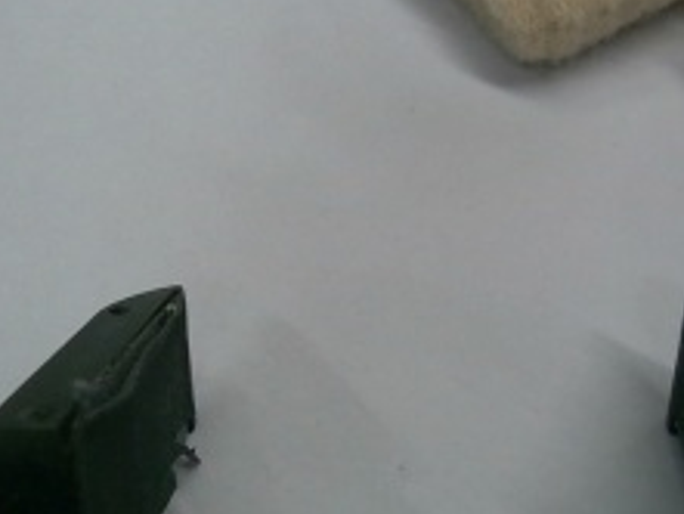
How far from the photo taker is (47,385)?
67 mm

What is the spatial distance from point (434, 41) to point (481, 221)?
0.048 m

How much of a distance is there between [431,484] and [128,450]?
1.88 inches

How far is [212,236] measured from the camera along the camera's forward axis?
0.407 ft

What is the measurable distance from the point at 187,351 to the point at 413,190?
56 mm

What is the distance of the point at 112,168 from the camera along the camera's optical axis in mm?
134

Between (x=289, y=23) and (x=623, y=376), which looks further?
(x=289, y=23)

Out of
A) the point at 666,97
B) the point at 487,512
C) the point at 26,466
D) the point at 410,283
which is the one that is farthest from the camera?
the point at 666,97

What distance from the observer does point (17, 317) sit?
11.8 cm

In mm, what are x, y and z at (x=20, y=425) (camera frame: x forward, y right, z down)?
(61, -29, 15)

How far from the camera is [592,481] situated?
9.8 centimetres

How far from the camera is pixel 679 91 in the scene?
13.8 centimetres

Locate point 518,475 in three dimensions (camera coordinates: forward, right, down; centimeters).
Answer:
(9.9, 2.7, 3.3)

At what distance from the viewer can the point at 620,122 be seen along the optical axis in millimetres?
135

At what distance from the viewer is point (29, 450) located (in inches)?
2.41

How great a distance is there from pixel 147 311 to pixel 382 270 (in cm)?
4.7

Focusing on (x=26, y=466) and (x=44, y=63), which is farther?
(x=44, y=63)

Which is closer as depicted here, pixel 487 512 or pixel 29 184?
pixel 487 512

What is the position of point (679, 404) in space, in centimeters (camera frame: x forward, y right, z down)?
(9.5, 4.9, 2.1)

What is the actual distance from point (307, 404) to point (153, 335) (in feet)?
0.113

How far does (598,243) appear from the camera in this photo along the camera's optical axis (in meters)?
0.120

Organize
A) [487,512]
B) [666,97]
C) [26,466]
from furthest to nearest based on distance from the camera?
[666,97]
[487,512]
[26,466]

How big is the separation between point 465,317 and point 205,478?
4.9 centimetres
